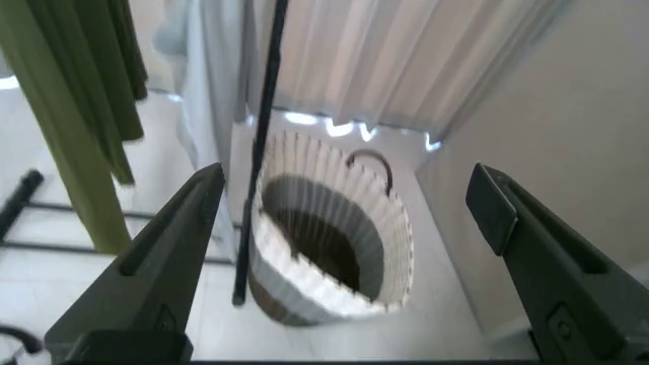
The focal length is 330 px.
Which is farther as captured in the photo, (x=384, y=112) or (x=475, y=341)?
(x=384, y=112)

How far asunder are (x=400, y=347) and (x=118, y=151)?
992 millimetres

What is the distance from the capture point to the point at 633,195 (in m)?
0.866

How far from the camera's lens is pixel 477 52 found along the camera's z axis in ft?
4.887

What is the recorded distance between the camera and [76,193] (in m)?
0.571

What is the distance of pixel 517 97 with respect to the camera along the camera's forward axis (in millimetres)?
1250

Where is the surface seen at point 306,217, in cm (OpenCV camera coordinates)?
(-5.1, 11.6, 112.0)

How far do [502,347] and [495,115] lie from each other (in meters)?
0.886

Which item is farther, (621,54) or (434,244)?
(434,244)

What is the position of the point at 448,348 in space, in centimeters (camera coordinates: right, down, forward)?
(43.9, 57.2, 113.8)

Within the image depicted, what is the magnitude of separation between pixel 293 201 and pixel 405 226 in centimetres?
39.1

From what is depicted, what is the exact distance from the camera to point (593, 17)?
1.036m

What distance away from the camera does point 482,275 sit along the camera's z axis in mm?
1239

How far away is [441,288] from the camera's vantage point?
1.298 metres

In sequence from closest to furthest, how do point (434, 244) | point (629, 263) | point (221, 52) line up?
point (221, 52)
point (629, 263)
point (434, 244)

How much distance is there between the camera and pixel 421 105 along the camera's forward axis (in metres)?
1.730

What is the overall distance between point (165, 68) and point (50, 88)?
43.19 inches

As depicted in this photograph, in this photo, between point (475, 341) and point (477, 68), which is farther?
point (477, 68)

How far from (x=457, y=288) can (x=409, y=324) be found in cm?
30.4

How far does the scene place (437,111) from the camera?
5.793 feet

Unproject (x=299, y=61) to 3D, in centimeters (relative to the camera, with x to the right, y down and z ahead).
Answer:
(-9.5, -52.2, 142.0)

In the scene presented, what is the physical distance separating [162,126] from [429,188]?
125.0 cm

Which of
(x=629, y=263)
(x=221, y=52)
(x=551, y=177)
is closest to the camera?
(x=221, y=52)
